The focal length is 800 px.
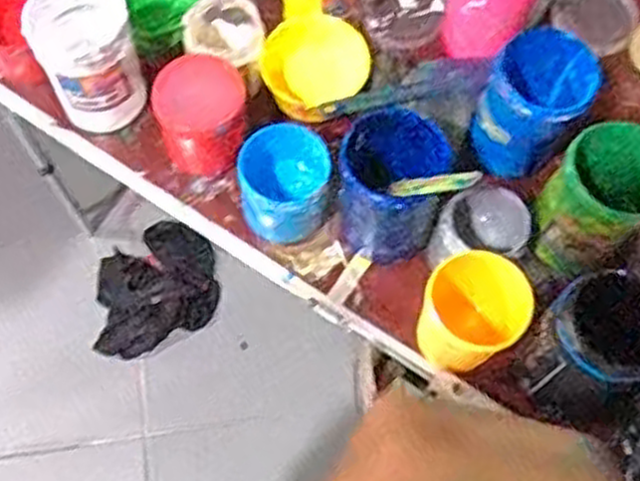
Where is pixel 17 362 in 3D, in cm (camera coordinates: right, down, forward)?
(-54.7, 22.1, 144.0)

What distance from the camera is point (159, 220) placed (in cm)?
149.4

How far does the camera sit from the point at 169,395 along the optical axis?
1.42 meters

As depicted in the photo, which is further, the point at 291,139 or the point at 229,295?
the point at 229,295

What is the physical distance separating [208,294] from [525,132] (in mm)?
807

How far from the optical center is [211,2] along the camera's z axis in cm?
82.4

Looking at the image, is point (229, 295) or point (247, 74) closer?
point (247, 74)

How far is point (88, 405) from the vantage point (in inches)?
55.66

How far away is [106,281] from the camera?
1.48m

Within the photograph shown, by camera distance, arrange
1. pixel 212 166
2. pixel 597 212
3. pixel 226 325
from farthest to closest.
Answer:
pixel 226 325 > pixel 212 166 > pixel 597 212

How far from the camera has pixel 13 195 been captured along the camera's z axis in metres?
1.54

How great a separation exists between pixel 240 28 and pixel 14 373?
0.86m

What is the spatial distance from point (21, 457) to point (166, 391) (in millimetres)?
271

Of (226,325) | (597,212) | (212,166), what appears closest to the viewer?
(597,212)

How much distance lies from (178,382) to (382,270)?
0.73m

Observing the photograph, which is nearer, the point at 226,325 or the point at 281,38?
the point at 281,38

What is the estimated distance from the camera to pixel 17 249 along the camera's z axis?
1.50m

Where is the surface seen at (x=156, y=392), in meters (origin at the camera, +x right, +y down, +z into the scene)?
(-0.291, 0.271, 1.423)

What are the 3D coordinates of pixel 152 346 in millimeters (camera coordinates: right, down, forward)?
(-304, 191, 1450)

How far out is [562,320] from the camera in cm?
65.0

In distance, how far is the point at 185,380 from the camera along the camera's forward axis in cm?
142.9

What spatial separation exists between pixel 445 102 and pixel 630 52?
0.23 meters

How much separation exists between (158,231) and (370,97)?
2.551 feet
